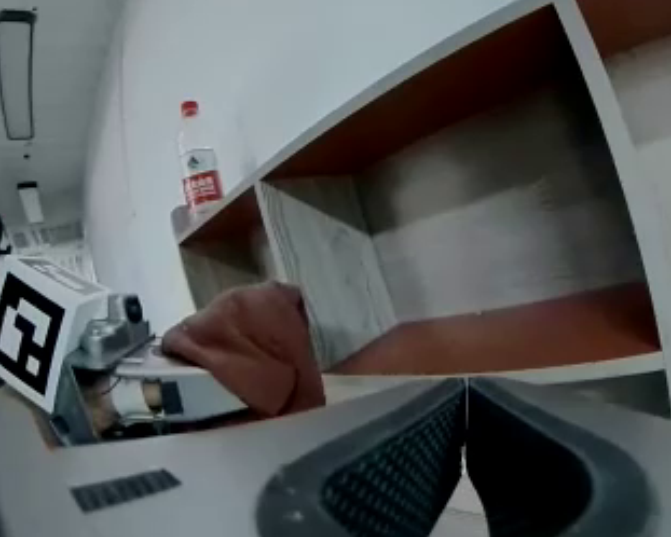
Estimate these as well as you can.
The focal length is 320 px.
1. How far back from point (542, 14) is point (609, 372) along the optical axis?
around 2.0 cm
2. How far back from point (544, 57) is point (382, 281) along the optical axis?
around 25.6 cm
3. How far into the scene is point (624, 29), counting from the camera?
around 12.6 cm
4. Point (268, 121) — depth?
around 54.5 cm
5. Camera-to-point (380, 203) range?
around 39.9 cm
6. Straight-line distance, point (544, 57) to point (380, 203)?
around 25.8 cm
